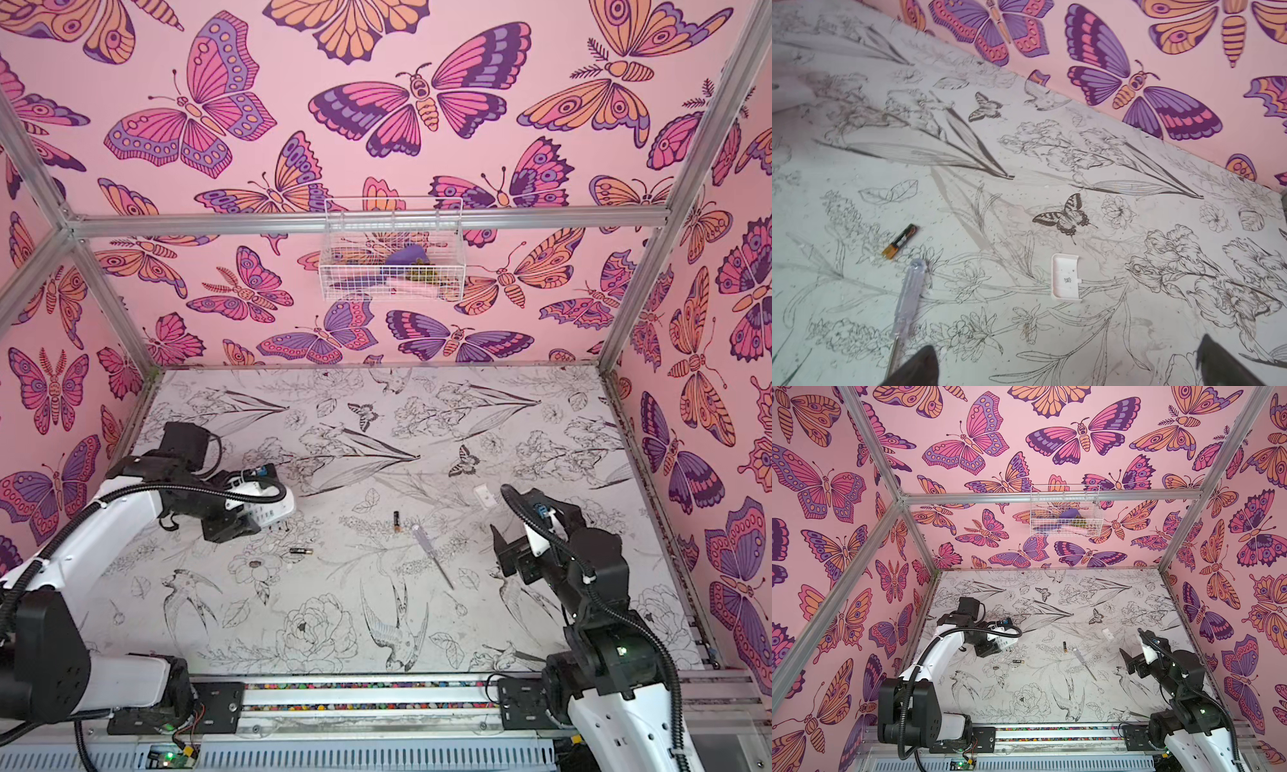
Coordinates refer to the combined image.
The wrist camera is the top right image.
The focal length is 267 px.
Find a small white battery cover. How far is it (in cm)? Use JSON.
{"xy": [1065, 279], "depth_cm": 32.1}
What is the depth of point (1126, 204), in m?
0.42
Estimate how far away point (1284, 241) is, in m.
0.46
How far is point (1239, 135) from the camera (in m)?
0.55
